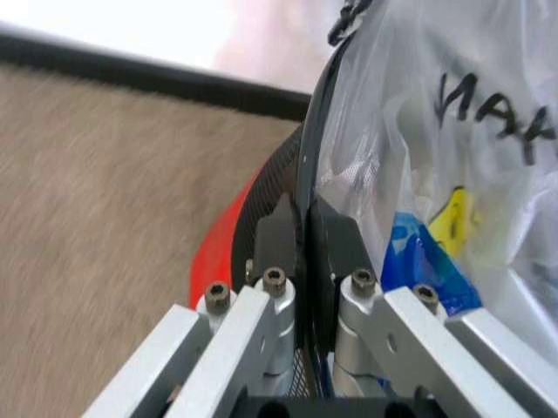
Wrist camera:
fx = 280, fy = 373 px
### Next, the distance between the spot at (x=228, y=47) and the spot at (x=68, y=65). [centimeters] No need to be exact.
The distance is about 22 centimeters.

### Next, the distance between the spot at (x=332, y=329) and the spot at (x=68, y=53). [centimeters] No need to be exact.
The distance is about 44 centimeters.

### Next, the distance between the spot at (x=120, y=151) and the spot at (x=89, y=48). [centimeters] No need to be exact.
The distance is about 10 centimeters.

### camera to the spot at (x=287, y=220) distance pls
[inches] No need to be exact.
Its depth is about 5 inches.

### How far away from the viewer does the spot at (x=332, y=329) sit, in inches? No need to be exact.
Somewhere near 4 inches.

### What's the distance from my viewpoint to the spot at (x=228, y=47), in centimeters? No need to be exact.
About 39 centimeters.

